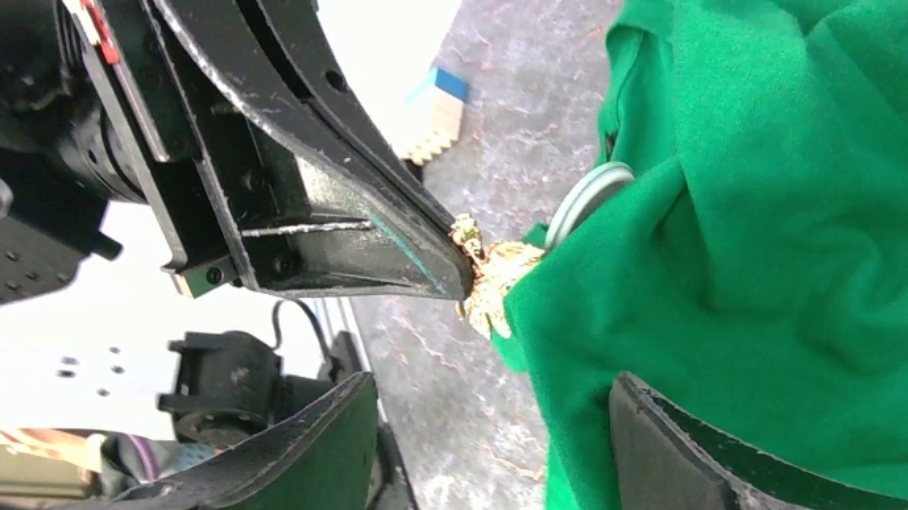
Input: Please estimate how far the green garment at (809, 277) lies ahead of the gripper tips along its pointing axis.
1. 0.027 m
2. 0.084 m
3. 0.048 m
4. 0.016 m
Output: 3. 0.048 m
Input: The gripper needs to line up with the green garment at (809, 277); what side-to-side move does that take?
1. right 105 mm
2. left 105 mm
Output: 1. right 105 mm
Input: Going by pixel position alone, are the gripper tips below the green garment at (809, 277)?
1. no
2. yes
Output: 2. yes
